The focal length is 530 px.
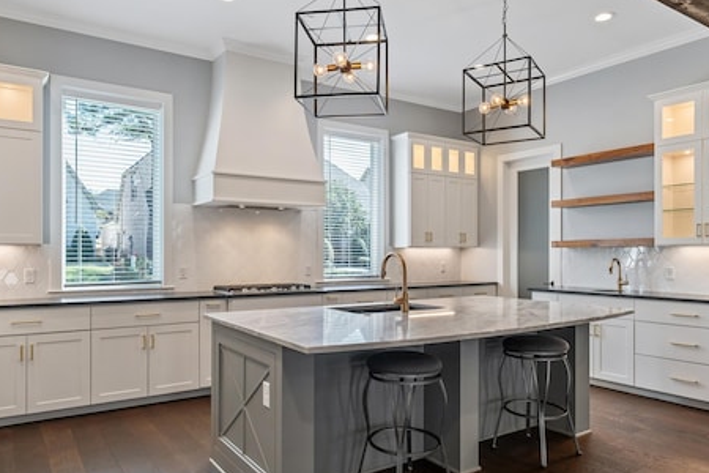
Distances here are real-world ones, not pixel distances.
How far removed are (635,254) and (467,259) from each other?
2238 mm

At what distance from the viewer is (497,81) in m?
6.14

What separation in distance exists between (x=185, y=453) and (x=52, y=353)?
4.67ft

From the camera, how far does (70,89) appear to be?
449 centimetres

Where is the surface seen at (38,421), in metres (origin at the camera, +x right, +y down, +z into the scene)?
(-2.38, 1.39, 3.86)

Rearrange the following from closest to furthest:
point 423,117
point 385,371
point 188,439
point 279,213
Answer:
point 385,371, point 188,439, point 279,213, point 423,117

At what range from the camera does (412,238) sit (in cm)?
628

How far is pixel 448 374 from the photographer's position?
307 centimetres

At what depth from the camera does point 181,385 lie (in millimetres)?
4437

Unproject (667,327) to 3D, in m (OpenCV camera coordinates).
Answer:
(2.67, 0.78, 4.61)

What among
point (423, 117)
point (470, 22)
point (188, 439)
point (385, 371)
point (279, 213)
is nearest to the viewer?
point (385, 371)

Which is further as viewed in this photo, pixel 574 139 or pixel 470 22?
pixel 574 139

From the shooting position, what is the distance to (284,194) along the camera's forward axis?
5100 millimetres

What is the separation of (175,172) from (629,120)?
448cm

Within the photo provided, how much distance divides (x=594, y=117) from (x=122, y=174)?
479 cm

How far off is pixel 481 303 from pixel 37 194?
11.7 feet

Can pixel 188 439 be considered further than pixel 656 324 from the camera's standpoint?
No

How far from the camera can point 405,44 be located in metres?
5.11

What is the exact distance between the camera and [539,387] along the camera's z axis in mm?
3847

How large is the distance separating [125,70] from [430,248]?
4006mm

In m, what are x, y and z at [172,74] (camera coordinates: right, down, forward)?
(-1.73, -1.53, 5.00)

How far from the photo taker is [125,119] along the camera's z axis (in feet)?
15.9

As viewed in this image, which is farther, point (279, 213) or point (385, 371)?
point (279, 213)
